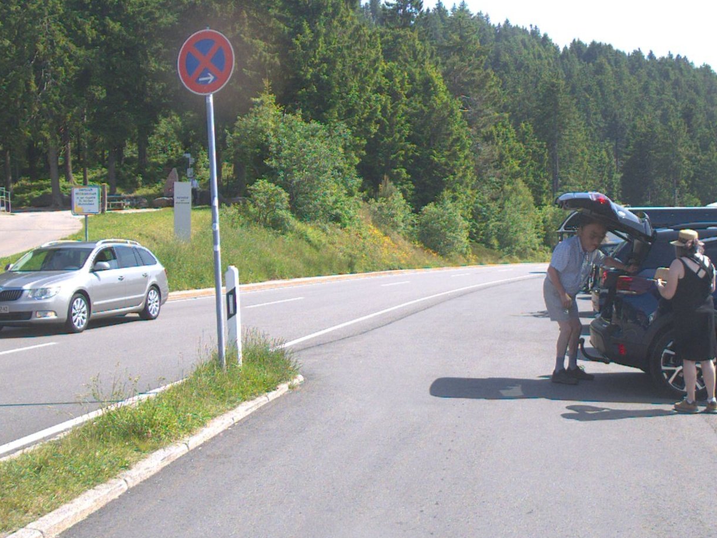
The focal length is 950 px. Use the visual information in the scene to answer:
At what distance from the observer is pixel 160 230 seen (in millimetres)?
40571

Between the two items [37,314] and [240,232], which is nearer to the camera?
[37,314]

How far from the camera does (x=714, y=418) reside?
27.0 feet

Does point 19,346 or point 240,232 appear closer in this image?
point 19,346

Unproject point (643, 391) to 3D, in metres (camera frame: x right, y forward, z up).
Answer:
(2.83, 9.33, -1.16)

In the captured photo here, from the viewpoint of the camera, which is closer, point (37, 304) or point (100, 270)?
point (37, 304)

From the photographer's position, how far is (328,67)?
205ft

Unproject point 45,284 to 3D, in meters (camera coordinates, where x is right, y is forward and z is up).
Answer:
(-5.07, 15.44, -0.23)

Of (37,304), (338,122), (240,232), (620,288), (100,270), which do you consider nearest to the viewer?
(620,288)

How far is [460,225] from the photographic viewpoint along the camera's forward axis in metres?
72.5

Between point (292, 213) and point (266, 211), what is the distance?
2.67m

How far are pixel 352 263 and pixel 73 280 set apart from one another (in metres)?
35.2

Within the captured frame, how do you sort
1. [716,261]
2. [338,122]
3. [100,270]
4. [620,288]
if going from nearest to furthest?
[716,261] < [620,288] < [100,270] < [338,122]

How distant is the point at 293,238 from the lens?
47.4 metres

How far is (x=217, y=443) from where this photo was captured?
7100 mm

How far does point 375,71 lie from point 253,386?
64.0 metres

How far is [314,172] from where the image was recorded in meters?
52.5

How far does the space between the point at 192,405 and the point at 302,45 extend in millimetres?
53785

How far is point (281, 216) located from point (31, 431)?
3960 cm

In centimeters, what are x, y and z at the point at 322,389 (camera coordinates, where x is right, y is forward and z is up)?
(-36, 944, -114)

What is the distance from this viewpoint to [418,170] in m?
79.0

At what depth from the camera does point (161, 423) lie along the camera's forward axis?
22.3 feet

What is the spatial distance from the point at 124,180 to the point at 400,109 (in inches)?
945
